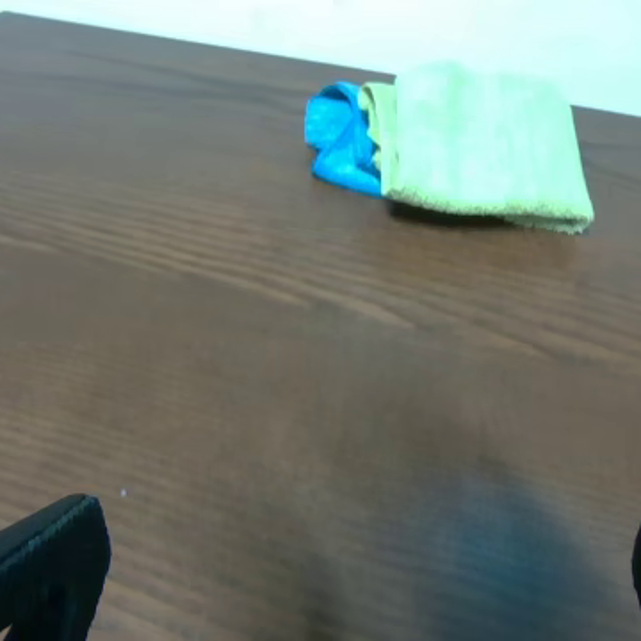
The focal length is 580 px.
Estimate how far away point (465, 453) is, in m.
0.27
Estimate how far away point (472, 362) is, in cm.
31.1
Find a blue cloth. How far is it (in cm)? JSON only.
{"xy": [335, 118], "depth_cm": 42.6}
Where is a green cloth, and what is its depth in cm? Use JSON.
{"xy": [470, 127], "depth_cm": 38.3}
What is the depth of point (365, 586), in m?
0.22
